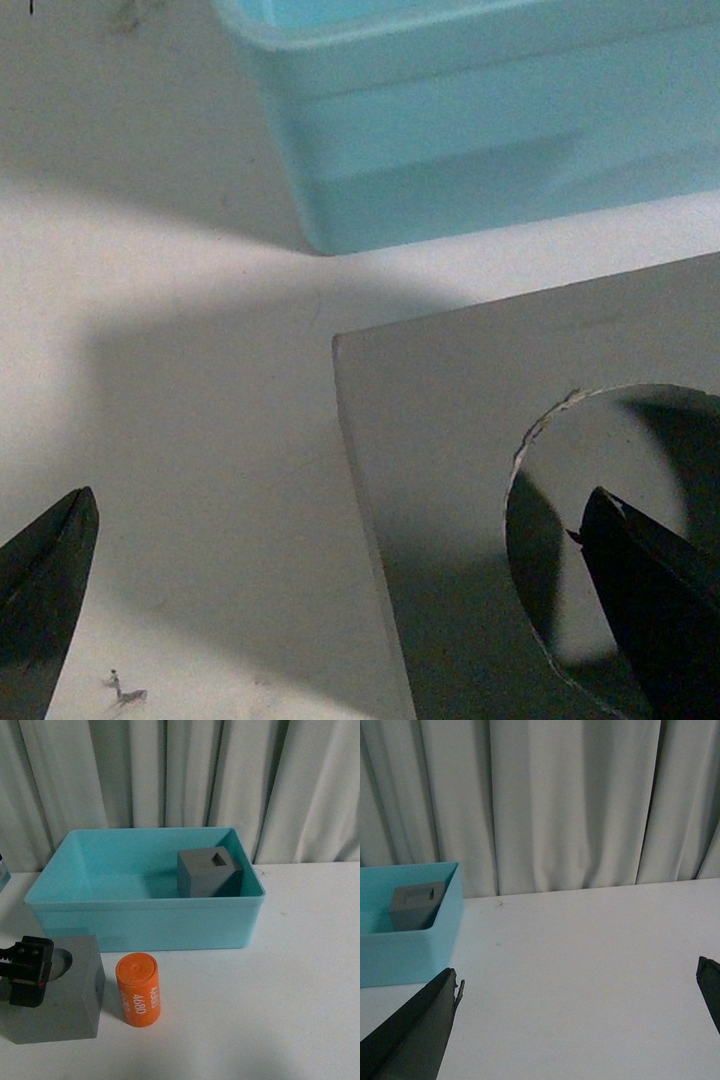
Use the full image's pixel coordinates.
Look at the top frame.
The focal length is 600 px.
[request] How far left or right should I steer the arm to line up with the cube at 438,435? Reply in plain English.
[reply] It's 0.7 in right.
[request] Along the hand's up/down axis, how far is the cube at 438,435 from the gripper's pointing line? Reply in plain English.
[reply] Nudge it 0.4 in up.
